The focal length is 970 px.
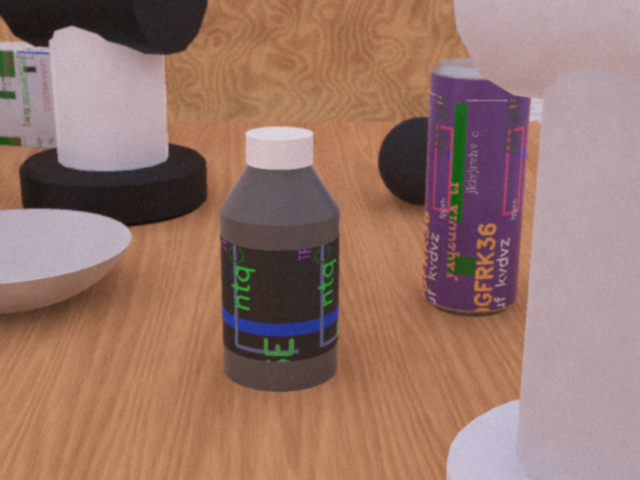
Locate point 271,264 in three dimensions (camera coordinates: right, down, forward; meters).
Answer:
(-0.021, 0.011, 0.424)

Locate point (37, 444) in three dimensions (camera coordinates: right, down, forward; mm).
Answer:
(-115, 83, 396)

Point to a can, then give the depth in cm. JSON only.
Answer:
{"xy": [473, 191], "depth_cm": 50.5}

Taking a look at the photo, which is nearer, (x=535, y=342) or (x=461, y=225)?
(x=535, y=342)

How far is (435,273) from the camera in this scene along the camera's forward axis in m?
0.530

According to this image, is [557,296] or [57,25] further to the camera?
[57,25]

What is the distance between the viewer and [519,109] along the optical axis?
1.633 ft

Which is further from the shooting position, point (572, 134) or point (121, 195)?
point (121, 195)

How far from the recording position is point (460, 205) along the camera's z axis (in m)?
0.509

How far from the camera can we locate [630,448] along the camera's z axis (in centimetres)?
28.2

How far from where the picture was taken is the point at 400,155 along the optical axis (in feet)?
2.331

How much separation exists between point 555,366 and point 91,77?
0.472 m

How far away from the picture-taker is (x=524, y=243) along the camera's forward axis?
2.149 ft

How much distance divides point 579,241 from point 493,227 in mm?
239

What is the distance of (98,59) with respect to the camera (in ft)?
2.200

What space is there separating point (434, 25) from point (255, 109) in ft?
0.756

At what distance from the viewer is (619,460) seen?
11.19 inches

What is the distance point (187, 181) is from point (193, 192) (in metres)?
0.012
